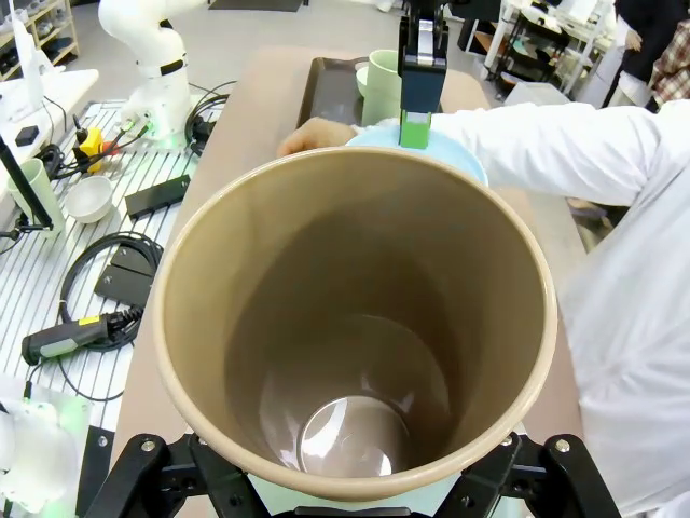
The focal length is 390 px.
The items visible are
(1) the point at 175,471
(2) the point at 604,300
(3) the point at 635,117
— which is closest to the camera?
(1) the point at 175,471

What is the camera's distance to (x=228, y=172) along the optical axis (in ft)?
1.978

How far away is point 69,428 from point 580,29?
3.517m

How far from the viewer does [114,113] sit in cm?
87.3

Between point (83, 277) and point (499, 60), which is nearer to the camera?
point (83, 277)

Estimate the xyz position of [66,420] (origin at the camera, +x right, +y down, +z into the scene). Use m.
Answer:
(-0.441, 0.236, 0.460)

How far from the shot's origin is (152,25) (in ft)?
2.014

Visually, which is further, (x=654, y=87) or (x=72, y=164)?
(x=654, y=87)

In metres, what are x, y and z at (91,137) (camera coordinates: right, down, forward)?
(-0.587, -0.295, 0.715)

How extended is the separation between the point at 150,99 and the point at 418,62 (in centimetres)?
78.1

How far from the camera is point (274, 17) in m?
2.988

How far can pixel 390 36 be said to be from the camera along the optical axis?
2983 mm

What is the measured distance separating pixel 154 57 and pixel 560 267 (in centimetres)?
188.7

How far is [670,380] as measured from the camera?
12.44 inches

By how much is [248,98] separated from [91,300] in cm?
49.7

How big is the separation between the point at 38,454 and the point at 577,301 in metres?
0.825

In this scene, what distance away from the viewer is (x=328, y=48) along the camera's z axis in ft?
8.816

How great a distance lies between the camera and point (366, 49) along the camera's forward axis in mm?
2752

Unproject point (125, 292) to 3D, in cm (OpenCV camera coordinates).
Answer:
(-38.9, 4.3, 60.0)

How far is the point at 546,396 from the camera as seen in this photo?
46.0cm

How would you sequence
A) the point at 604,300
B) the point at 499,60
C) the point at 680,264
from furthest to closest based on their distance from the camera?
the point at 499,60 > the point at 604,300 > the point at 680,264

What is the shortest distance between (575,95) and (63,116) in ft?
11.036

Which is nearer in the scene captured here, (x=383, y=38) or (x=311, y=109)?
(x=311, y=109)
